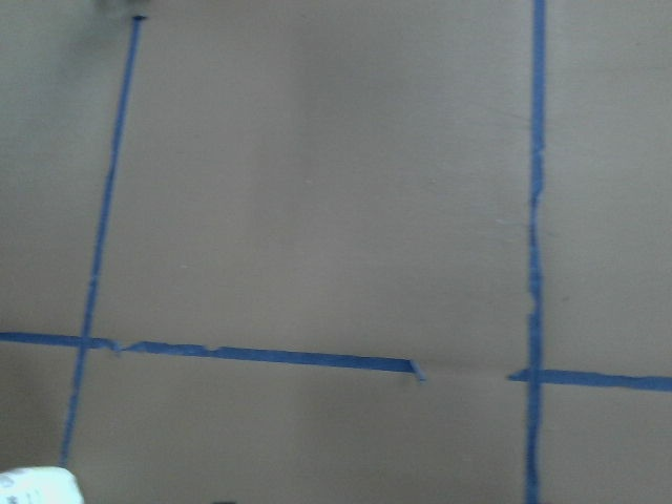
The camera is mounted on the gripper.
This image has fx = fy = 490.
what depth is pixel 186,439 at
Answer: I'd estimate 413 mm.
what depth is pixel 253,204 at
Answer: I'd estimate 441 mm.
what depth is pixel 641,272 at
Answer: I'd estimate 356 mm.
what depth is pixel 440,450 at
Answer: I'd estimate 365 mm.
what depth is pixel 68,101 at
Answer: I'd estimate 515 mm.
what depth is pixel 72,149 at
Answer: I'd estimate 502 mm.
